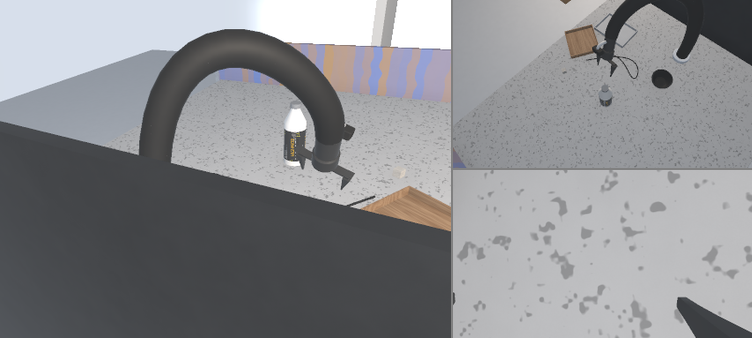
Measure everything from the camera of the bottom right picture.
What's the camera depth reading for the surface at 535,294? Measure in m.
Answer: 0.163 meters
What's the camera depth reading for the surface at 481,325? Measure in m.
Answer: 0.163 meters
What's the camera depth reading for the surface at 652,237? Measure in m.
Answer: 0.160 meters
What's the camera depth reading for the surface at 705,256? Measure in m.
Answer: 0.155 meters
What's the camera depth reading for the surface at 746,194? Measure in m.
Answer: 0.158 meters
What's the camera depth reading for the surface at 549,292? Measure in m.
Answer: 0.162 meters
What's the distance from my viewpoint to the surface at 612,185? Measure in m.
Answer: 0.167 meters
Find the distance between the surface at 481,325 and the surface at 535,294. Measure in m.
Answer: 0.040 meters
